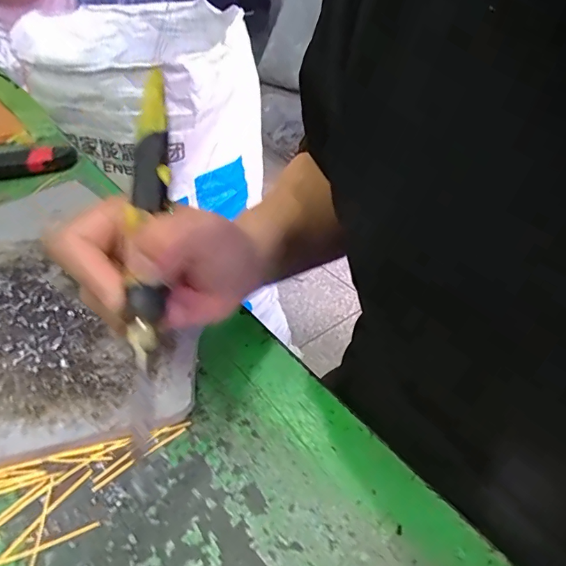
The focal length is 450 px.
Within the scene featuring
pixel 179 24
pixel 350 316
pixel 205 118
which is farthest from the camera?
pixel 350 316

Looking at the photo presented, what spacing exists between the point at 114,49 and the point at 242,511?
100.0 cm

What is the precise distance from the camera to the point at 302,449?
240 millimetres

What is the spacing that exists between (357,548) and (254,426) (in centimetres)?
7.9

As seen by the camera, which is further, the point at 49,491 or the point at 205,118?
the point at 205,118

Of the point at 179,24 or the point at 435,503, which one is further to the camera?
the point at 179,24

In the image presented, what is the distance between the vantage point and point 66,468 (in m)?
0.23

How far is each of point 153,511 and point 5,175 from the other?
392mm

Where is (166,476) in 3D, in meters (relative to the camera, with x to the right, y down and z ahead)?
(-0.059, 0.098, 0.227)

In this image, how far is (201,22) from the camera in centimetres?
77.7

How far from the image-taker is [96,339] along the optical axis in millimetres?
282

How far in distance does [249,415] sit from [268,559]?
0.07 m

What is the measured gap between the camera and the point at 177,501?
218 mm

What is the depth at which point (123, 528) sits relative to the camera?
0.685 feet

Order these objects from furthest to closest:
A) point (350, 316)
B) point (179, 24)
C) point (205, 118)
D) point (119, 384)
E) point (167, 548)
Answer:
point (350, 316) → point (179, 24) → point (205, 118) → point (119, 384) → point (167, 548)

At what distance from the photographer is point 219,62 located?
0.61m

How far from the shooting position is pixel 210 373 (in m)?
0.28

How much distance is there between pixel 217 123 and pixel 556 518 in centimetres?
58.5

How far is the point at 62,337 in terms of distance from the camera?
0.28m

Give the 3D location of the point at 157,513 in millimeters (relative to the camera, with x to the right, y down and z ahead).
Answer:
(-59, 109, 214)

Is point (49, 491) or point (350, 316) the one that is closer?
point (49, 491)

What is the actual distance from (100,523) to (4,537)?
4.2cm

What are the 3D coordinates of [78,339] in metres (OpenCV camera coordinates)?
(-0.127, 0.035, 0.280)
